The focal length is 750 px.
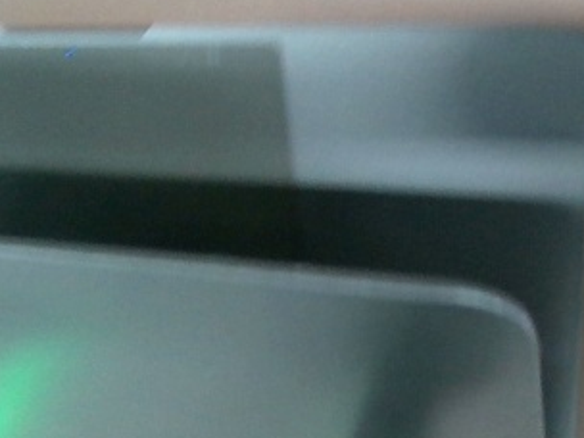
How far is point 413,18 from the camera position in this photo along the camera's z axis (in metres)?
0.199

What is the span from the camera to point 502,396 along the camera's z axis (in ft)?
0.456

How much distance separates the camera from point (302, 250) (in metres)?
0.227

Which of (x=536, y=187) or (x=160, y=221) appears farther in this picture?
(x=160, y=221)

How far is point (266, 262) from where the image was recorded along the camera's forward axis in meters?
0.234

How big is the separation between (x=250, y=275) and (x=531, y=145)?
87 millimetres

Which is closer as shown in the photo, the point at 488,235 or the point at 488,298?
the point at 488,298

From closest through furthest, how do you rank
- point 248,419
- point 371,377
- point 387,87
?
point 371,377 < point 248,419 < point 387,87

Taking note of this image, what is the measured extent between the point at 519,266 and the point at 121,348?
10.5cm

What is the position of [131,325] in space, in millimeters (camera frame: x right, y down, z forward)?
(-34, 23, 168)

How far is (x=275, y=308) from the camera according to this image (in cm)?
14.6

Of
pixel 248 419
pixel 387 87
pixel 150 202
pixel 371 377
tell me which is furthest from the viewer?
pixel 150 202

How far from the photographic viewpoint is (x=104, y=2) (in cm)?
23.9

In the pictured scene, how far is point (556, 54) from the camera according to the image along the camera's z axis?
0.580 ft

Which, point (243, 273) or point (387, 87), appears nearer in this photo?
point (243, 273)

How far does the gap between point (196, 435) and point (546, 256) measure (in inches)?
4.08

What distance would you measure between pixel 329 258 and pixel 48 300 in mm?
82

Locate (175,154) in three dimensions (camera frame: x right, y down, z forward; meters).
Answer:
(-0.034, -0.019, 0.237)

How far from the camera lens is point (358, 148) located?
0.208 meters

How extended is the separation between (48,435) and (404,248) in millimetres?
118

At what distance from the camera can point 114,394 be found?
7.66 inches

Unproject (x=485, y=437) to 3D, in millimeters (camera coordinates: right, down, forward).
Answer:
(40, 46, 149)
